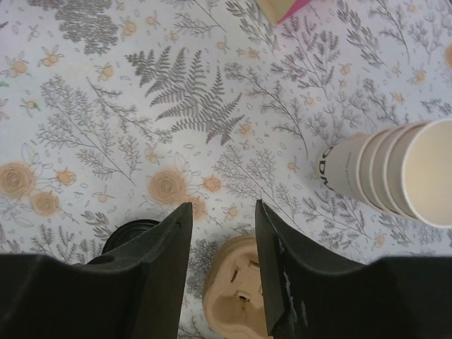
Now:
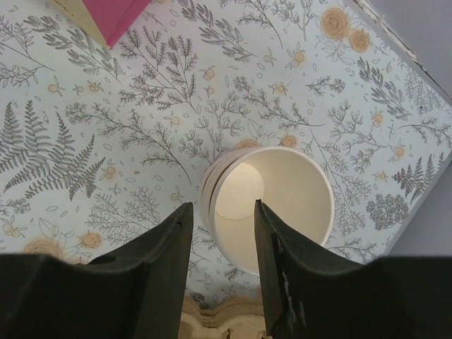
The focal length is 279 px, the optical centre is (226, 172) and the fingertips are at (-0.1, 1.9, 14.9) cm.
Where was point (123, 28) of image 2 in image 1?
[289, 13]
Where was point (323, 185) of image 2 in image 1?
out of view
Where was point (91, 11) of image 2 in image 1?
out of view
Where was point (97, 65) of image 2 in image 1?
[260, 37]
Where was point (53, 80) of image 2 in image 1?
[223, 39]
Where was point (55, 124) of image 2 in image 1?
[213, 75]
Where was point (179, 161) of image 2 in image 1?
[303, 136]
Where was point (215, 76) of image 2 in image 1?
[349, 72]
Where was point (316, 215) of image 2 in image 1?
out of view
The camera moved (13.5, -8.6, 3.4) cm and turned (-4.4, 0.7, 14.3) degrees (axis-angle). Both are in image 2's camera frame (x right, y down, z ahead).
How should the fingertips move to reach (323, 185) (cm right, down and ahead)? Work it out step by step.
In image 1: out of view, so can't triangulate
Estimated depth ≈ 20.8 cm
Right of the camera = (x - centre x) × depth / focal length = (323 - 226) × 20.8 / 279 = 7.2 cm
Down from the camera = (y - centre y) × depth / focal length = (185 - 172) × 20.8 / 279 = 1.0 cm
From the fingertips = (right, down, depth) - fingertips = (7.2, 1.0, 20.8) - (-0.1, 1.9, 14.9) = (7.3, -0.9, 5.9) cm
Between the fingers? no
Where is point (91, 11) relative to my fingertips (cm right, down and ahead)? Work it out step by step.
In image 1: out of view, so can't triangulate
Estimated depth ≈ 22.0 cm
Right of the camera ≈ -10.8 cm
Down from the camera ≈ -12.9 cm
From the fingertips = (right, down, depth) - fingertips = (-10.8, -12.9, 22.0) - (-0.1, 1.9, 14.9) = (-10.7, -14.8, 7.1) cm
Between the fingers? no
